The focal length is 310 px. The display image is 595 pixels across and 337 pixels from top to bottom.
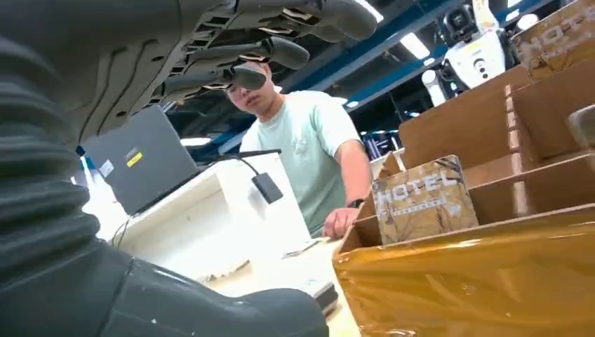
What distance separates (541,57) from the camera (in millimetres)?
191

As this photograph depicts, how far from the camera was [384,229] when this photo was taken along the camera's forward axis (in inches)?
7.05

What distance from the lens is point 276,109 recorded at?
43.05 inches

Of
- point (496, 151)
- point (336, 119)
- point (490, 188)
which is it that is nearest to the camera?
point (490, 188)

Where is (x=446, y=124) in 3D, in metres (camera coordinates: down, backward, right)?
(-0.039, -0.258, 0.126)

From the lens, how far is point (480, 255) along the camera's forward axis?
0.124m

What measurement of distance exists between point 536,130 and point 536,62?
4.4cm

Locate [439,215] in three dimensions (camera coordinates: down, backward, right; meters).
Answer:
(0.024, -0.159, 0.074)

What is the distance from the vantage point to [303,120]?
102.1cm

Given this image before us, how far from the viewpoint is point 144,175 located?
774 millimetres

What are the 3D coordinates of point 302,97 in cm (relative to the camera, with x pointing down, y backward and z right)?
(-25.6, -106.5, 1.1)

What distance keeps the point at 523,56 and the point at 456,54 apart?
1.914m

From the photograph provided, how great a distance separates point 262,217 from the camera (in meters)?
0.682

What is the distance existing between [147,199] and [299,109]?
1.801 feet

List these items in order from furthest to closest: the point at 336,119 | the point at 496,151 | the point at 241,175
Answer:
the point at 336,119 > the point at 241,175 > the point at 496,151

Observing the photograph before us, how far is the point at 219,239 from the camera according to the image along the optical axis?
3.293 ft

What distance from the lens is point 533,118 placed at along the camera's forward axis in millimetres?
202

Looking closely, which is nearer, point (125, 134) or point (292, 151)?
point (125, 134)

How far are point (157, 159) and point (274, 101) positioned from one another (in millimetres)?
481

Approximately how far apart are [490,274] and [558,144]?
0.134 metres

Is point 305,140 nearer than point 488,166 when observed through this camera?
No

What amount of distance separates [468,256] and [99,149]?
0.928m

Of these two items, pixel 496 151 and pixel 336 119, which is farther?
pixel 336 119
